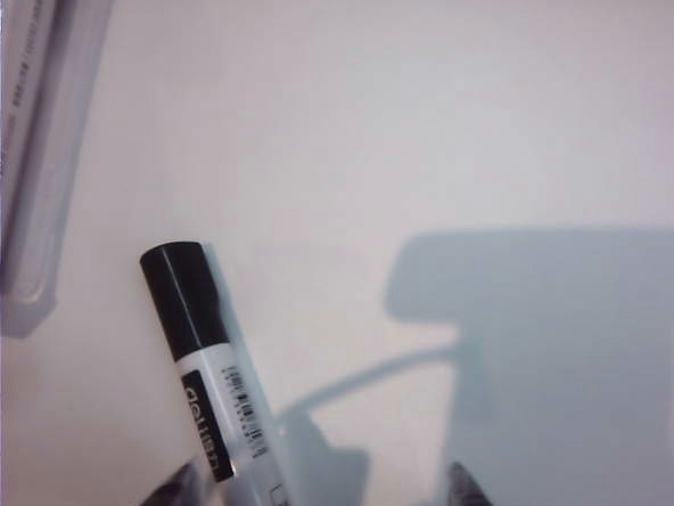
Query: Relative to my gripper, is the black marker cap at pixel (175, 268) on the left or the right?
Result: Left.
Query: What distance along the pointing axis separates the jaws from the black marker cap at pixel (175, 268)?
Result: Approximately 55 millimeters.
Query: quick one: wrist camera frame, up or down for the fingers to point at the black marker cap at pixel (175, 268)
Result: Up.
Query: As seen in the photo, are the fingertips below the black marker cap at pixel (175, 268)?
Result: Yes.
